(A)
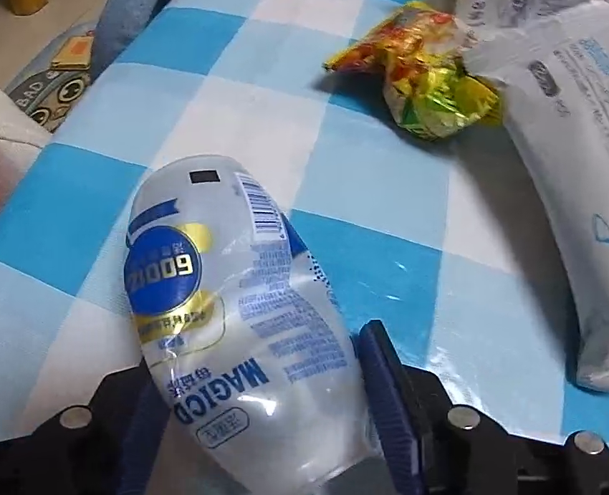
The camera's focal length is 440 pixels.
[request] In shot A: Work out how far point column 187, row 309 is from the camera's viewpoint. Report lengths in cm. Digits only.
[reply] 10.0
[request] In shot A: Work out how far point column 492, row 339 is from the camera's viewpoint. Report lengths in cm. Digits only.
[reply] 13.7
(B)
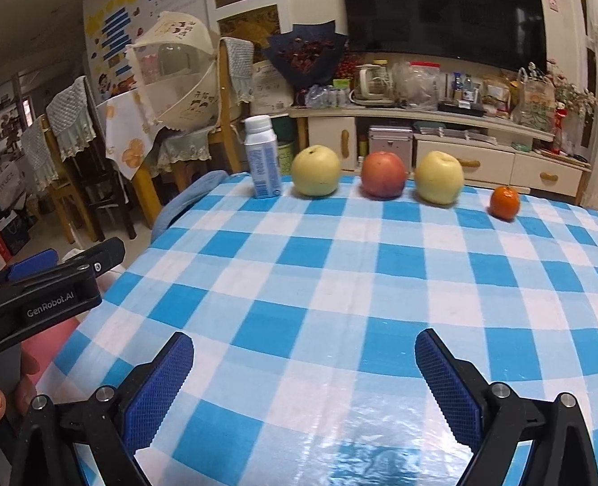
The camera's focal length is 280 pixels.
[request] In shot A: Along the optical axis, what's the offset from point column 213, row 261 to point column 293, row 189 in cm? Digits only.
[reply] 5.1
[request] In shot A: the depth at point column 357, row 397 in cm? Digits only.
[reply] 10.3
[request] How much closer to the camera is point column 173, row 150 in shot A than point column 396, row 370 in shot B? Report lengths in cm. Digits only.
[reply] 2.5
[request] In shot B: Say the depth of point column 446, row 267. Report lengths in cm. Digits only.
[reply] 27.2
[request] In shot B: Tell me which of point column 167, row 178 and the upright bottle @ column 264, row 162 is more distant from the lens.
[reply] point column 167, row 178
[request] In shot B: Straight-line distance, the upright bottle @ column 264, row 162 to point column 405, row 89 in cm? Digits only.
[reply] 107.8
